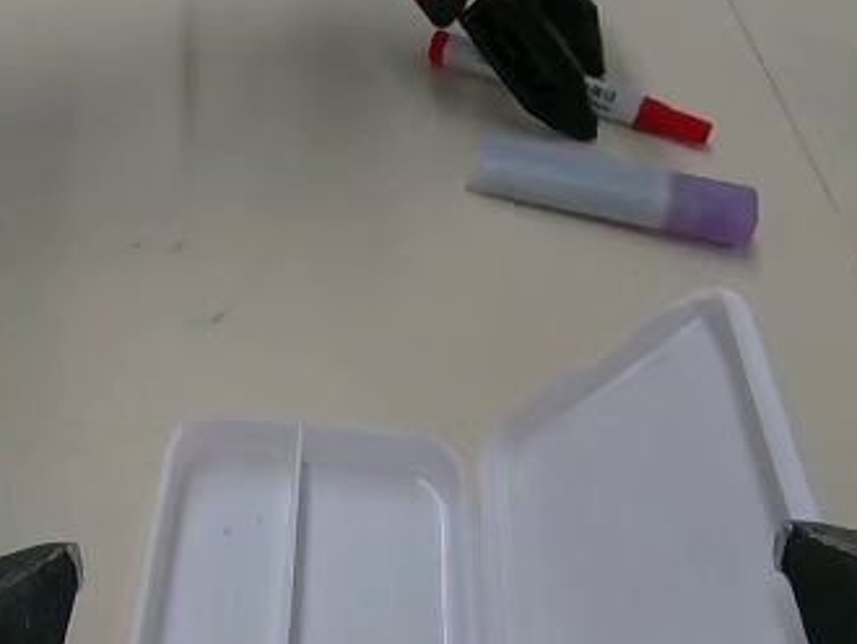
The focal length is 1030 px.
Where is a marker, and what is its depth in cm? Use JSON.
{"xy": [523, 170], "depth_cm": 40.3}
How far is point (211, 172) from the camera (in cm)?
40.8
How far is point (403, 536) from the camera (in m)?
0.30
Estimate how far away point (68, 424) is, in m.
0.32
